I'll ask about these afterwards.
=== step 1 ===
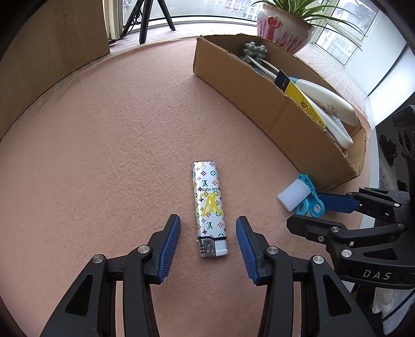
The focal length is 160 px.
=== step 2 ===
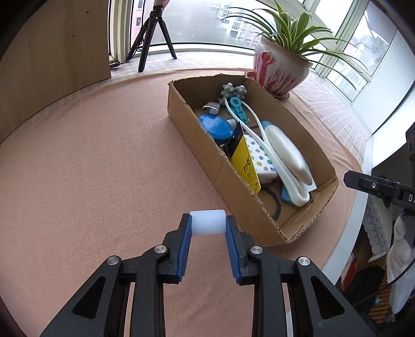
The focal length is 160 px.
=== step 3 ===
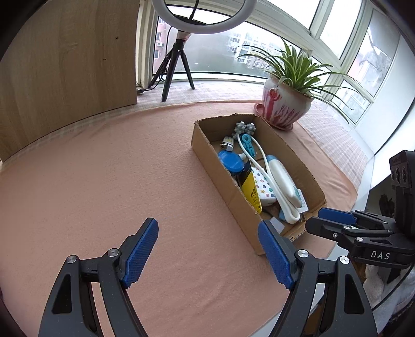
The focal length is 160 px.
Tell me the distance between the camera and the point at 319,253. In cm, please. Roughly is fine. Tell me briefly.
24cm.

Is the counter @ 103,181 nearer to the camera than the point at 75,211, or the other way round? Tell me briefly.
Looks like the point at 75,211.

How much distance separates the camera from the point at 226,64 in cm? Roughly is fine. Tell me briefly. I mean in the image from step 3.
Depth: 59cm.

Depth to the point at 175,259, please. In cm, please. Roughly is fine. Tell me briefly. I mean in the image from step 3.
20cm, roughly.

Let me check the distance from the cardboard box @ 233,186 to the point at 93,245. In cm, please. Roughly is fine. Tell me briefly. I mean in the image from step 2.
They're about 17cm apart.

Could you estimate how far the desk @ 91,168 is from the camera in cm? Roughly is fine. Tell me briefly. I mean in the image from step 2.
Roughly 18cm.

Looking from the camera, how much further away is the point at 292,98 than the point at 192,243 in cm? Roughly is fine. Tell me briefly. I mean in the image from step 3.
Close to 13cm.

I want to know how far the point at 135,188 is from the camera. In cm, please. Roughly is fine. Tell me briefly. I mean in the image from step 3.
Looks like 25cm.

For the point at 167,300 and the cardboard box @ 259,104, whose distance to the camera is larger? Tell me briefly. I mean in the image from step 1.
That's the cardboard box @ 259,104.

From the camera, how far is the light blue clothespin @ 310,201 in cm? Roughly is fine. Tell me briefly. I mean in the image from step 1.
Estimated at 15cm.

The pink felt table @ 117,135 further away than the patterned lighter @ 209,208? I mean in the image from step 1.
Yep

